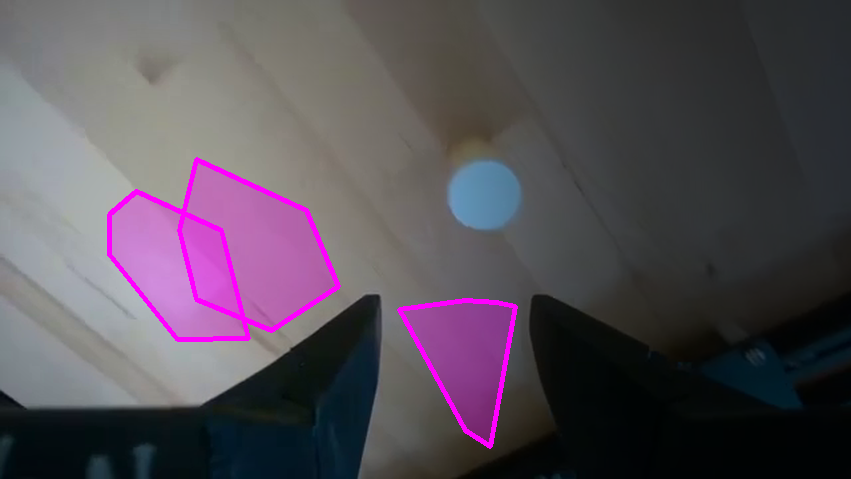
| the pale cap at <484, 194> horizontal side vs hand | Right. |
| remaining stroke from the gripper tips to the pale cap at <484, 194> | 2.2 inches. |
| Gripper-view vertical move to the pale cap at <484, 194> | Up. |
